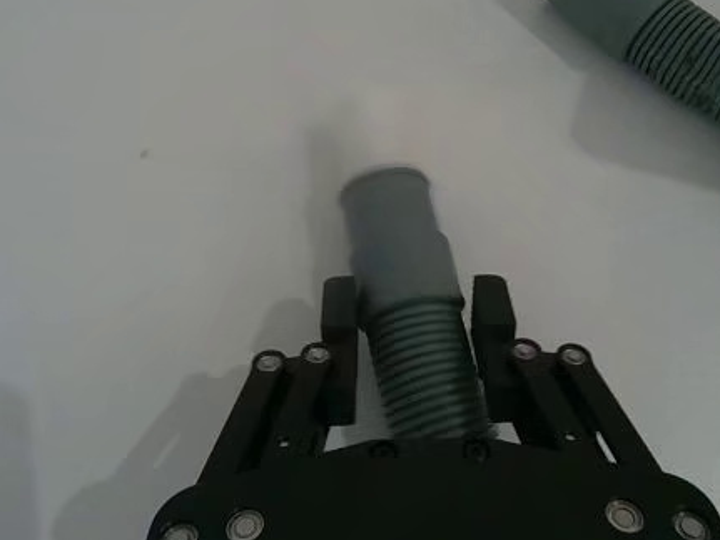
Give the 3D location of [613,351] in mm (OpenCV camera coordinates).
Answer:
(61, 20, 157)

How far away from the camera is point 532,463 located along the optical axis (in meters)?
0.102

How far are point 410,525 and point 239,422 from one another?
4.4 centimetres

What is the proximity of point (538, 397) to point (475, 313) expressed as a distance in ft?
0.088

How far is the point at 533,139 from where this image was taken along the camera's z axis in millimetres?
180

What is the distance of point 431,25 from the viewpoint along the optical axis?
193mm

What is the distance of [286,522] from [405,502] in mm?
17

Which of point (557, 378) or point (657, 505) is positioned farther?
point (557, 378)

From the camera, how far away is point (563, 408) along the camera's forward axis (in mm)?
125

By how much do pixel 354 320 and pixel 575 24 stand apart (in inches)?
4.59

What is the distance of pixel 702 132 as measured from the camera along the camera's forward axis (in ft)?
0.610

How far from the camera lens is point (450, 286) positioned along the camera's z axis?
0.150m

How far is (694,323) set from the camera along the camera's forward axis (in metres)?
0.162

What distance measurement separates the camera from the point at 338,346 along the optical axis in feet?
0.473

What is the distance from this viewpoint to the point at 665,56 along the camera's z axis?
0.571 ft

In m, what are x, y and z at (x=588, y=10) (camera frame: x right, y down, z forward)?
(0.066, -0.075, 0.182)

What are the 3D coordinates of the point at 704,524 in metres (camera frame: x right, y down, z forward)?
(0.050, 0.037, 0.095)

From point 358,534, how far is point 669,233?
12.3cm

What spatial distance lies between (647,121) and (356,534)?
0.487ft

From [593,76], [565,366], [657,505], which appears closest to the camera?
[657,505]

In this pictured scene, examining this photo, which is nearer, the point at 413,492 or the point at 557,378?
the point at 413,492

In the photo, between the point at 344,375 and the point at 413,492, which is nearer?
the point at 413,492

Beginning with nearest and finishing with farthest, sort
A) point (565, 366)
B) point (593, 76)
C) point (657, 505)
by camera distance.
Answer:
point (657, 505) → point (565, 366) → point (593, 76)
